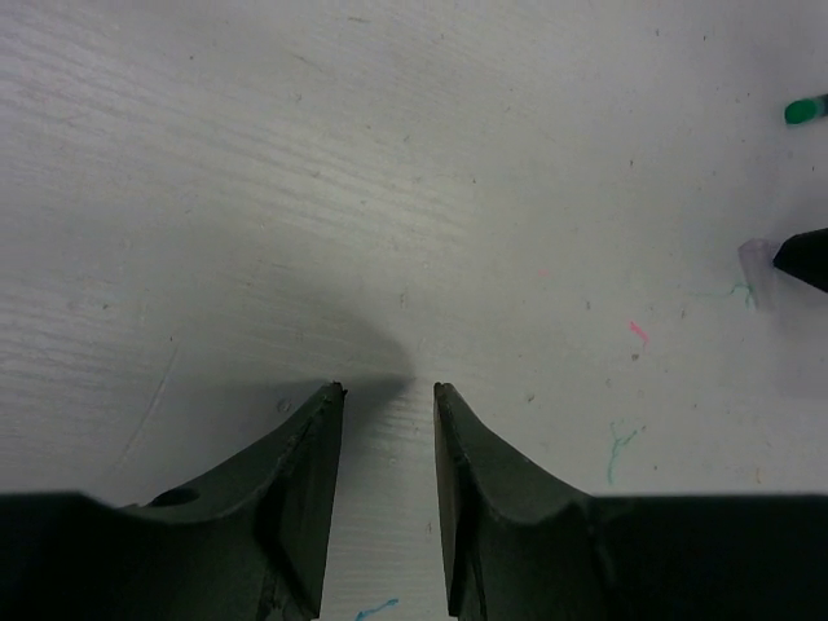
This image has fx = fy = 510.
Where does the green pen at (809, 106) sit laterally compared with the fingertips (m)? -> About 0.170 metres right.
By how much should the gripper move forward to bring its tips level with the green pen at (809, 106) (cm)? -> The green pen at (809, 106): 12.0 centimetres.
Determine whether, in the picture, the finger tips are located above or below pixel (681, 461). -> In the picture, the finger tips are above pixel (681, 461).
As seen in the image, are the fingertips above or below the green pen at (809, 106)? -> In the image, the fingertips are below the green pen at (809, 106).
